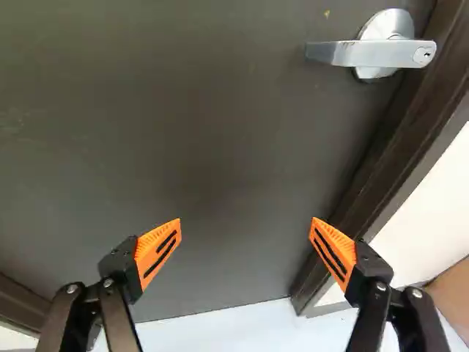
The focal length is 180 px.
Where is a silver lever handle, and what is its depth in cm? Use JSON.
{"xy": [385, 48], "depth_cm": 18.0}
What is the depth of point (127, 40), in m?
0.194
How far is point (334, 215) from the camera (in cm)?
46.7
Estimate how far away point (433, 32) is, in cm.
22.0
